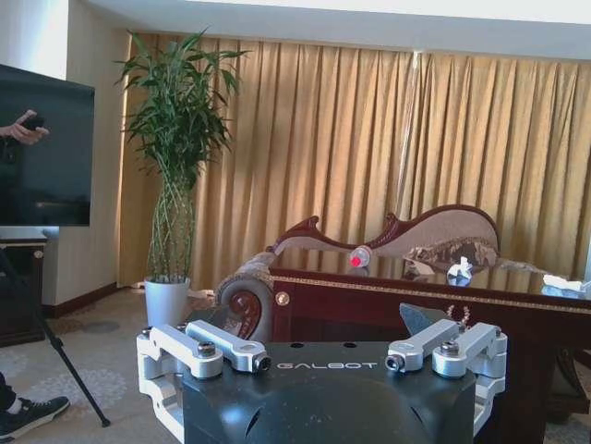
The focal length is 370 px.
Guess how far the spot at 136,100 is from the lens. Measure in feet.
10.7ft
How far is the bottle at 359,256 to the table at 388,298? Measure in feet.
0.6ft
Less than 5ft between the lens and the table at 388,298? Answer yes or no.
yes
